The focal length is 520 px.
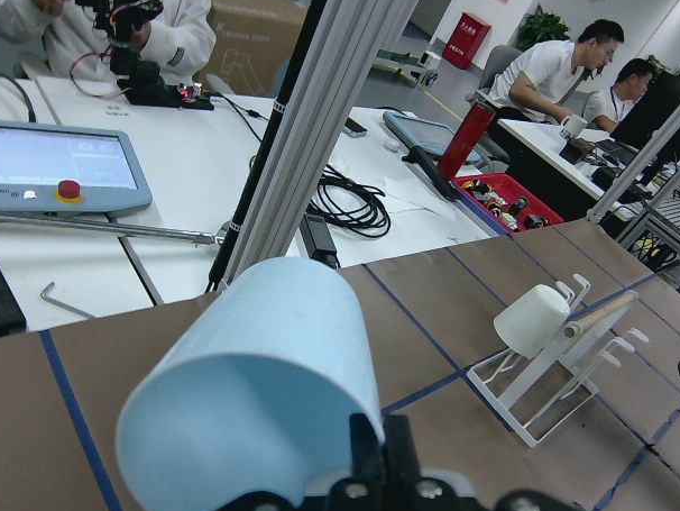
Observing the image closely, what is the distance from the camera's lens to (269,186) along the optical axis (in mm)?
564

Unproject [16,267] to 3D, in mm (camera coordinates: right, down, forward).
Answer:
(-418, 16, 676)

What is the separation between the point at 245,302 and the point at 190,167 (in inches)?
36.04

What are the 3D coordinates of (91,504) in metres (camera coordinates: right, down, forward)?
(-0.209, 0.209, 0.436)

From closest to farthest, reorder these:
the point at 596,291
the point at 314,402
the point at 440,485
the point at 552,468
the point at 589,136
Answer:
the point at 440,485 < the point at 314,402 < the point at 552,468 < the point at 596,291 < the point at 589,136

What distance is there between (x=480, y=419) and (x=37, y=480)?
52.2cm

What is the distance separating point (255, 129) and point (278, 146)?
741mm

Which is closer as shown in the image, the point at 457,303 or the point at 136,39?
the point at 457,303

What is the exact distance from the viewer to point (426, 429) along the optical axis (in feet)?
2.141

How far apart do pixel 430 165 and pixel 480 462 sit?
0.946 meters

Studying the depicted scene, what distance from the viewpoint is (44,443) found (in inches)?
18.06

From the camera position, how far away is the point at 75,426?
0.481m

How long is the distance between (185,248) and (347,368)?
2.427 feet

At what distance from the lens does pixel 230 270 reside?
2.115 feet

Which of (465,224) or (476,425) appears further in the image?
(465,224)

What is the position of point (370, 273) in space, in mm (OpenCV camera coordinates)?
(51, 30, 863)

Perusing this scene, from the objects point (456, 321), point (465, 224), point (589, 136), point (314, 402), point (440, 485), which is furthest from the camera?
point (589, 136)

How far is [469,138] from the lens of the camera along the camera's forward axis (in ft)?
4.705

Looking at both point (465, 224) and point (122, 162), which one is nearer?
point (122, 162)

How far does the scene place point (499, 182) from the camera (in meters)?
1.597

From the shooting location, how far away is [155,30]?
1316 mm

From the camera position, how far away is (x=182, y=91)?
1186 mm

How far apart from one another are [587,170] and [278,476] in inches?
89.28
